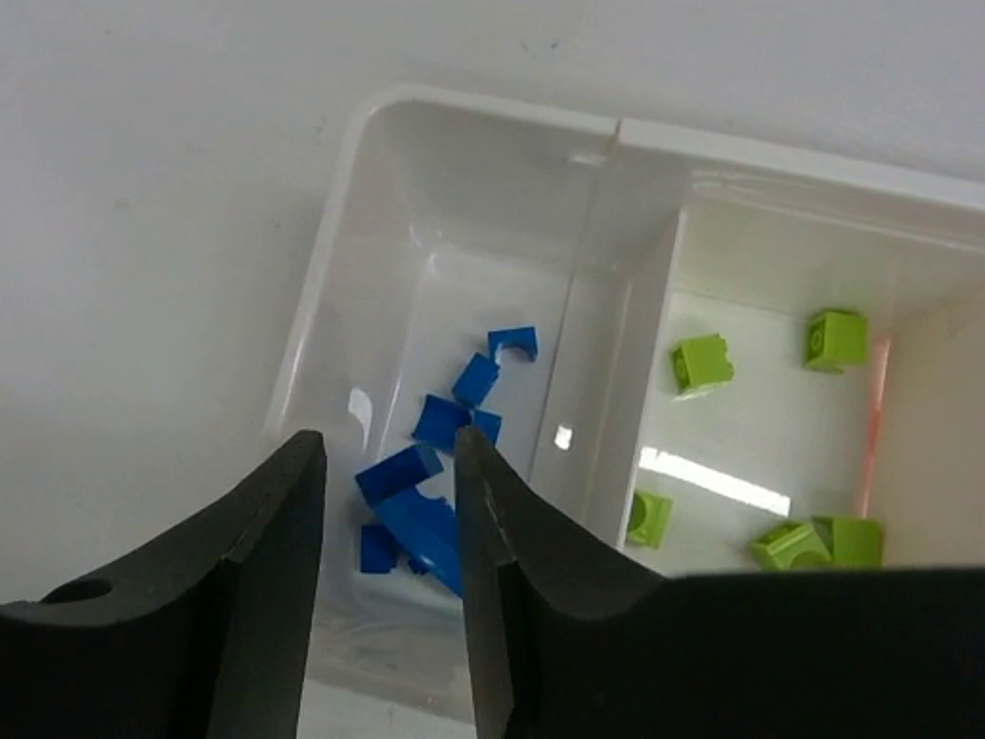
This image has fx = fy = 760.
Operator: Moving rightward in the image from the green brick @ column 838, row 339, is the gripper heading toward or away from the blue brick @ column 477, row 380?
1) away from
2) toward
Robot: 1
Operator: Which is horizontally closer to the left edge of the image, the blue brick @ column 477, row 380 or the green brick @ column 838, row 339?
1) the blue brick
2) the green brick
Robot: 1
